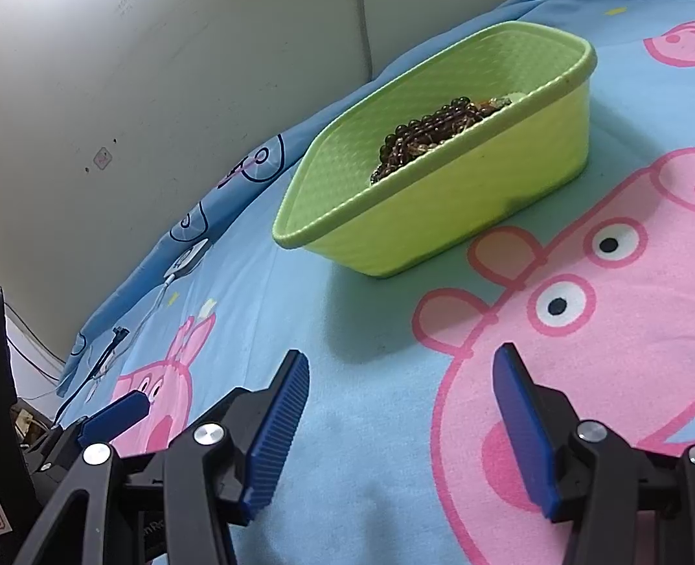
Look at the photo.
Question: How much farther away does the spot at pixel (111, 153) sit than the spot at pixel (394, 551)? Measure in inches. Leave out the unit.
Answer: 15.1

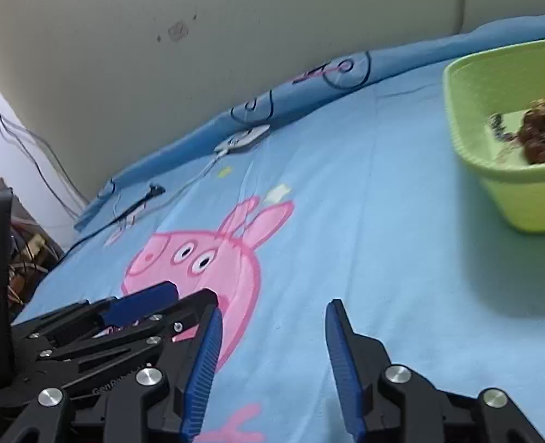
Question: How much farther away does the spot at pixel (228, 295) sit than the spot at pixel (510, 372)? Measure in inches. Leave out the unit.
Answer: 5.4

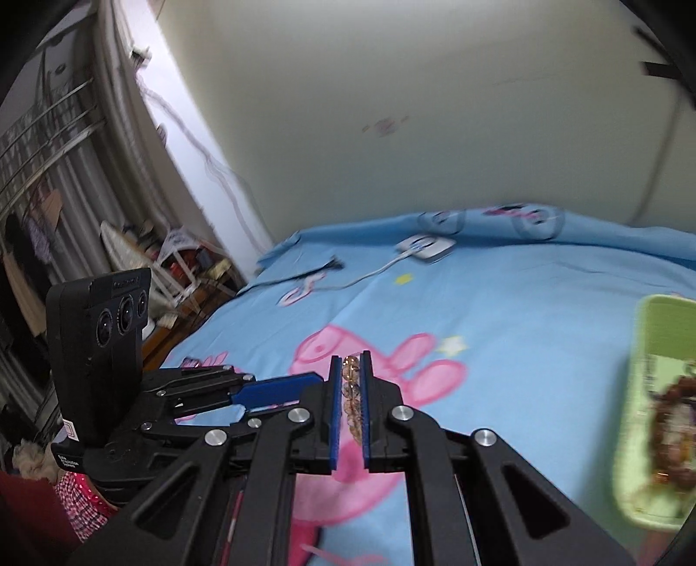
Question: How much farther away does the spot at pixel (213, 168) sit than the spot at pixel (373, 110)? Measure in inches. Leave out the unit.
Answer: 13.2

